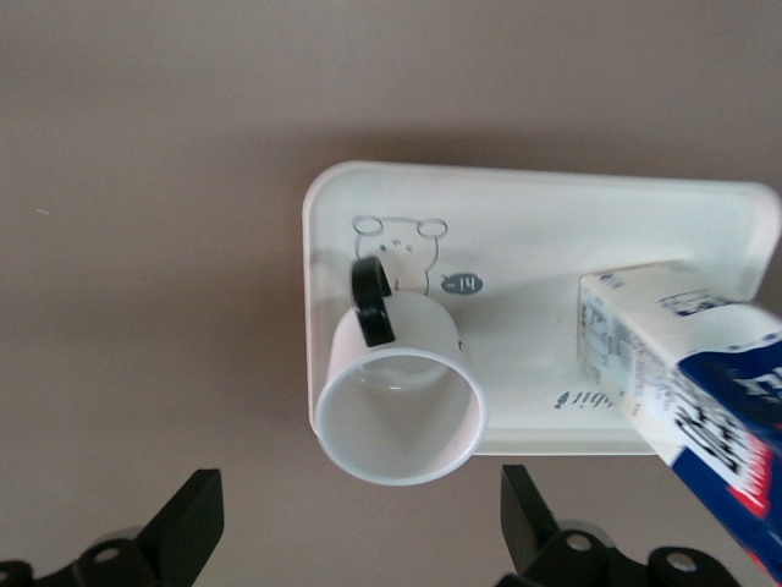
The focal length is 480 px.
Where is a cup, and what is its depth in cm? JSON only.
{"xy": [400, 387], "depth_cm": 35.5}
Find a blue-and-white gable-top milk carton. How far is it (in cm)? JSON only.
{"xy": [703, 379], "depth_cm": 21.7}
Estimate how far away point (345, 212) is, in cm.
29.6
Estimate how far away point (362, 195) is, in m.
0.292
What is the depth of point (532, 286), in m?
0.324
